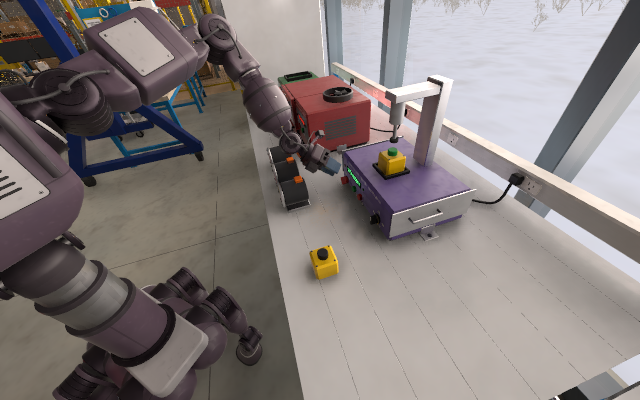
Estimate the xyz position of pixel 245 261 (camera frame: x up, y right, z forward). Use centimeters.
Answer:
(-44.5, -53.9, 171.7)

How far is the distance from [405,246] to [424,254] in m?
0.051

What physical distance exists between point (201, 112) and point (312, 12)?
3183mm

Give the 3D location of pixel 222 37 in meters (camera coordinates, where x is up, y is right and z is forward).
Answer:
(0.434, -0.260, 0.634)

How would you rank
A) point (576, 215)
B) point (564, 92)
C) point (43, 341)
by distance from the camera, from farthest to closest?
1. point (564, 92)
2. point (43, 341)
3. point (576, 215)

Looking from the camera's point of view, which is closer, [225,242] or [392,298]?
[392,298]

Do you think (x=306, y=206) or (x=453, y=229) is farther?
(x=306, y=206)

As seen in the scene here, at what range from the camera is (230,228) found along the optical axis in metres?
1.983

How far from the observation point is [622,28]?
0.598 metres

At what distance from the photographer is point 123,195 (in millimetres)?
2505

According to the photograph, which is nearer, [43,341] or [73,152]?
[43,341]

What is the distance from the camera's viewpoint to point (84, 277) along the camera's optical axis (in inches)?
22.54

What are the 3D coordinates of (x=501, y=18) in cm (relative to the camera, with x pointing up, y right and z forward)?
(826.1, 826.1, 1079.7)

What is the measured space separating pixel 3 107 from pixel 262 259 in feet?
4.790

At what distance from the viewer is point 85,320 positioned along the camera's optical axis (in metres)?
0.592

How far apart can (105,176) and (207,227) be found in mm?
1887

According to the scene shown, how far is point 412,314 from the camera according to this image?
1.702 ft

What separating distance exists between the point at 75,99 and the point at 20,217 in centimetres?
23.3

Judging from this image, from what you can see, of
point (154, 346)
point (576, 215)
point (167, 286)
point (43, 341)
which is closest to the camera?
point (576, 215)

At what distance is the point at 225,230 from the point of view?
197.1 centimetres

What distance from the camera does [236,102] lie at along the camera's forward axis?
447.1 cm

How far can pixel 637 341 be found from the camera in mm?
444

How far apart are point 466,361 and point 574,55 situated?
8.564 m
